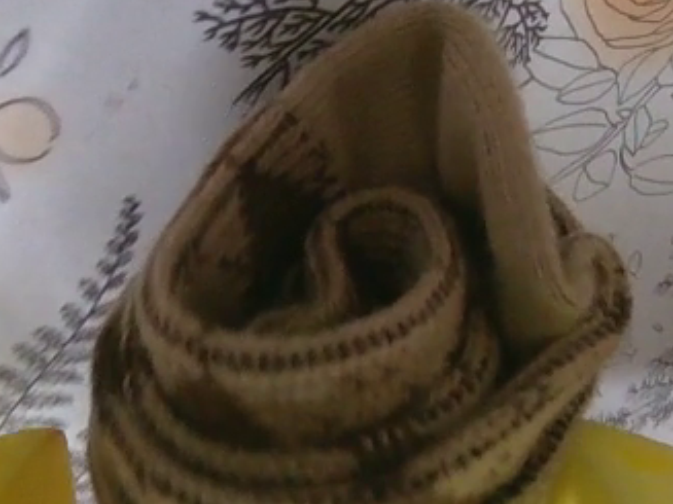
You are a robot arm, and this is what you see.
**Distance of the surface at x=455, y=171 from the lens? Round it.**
roughly 3in

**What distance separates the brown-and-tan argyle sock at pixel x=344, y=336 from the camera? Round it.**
roughly 3in

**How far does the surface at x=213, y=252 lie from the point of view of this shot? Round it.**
roughly 3in

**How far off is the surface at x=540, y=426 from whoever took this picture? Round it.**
roughly 3in

